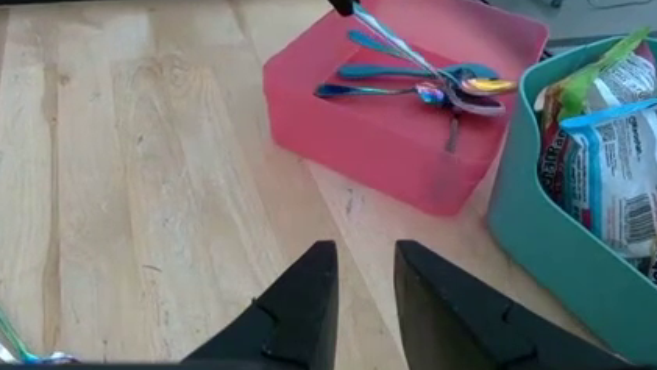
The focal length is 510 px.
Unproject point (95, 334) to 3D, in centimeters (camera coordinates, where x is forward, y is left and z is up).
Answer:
(29.1, 13.5, -8.7)

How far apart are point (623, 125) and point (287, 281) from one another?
1.064ft

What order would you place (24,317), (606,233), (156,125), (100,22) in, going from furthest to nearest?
(100,22)
(156,125)
(606,233)
(24,317)

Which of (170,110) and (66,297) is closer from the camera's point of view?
(66,297)

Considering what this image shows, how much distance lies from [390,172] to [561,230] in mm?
124

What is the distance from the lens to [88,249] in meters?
0.33

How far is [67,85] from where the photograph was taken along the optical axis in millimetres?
443

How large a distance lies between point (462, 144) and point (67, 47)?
38.9 centimetres

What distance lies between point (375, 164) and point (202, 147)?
14.2cm

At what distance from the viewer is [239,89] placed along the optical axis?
0.47m

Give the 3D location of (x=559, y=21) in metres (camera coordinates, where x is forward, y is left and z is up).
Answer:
(2.634, -1.200, 0.853)

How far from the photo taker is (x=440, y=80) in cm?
49.0

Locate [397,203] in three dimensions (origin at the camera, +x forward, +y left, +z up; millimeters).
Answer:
(398, -53, -14)

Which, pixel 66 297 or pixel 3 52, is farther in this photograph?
pixel 3 52

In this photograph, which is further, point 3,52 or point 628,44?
point 3,52

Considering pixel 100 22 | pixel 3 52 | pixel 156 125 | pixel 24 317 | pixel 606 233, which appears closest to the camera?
pixel 24 317

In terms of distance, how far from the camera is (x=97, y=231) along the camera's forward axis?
0.34 meters

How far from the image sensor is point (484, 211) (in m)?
0.41

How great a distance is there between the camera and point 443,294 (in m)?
0.08

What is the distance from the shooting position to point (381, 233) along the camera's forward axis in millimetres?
376

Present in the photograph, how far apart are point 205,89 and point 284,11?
0.601ft

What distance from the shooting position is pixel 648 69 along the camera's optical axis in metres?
0.37

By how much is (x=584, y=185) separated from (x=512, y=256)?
72 millimetres
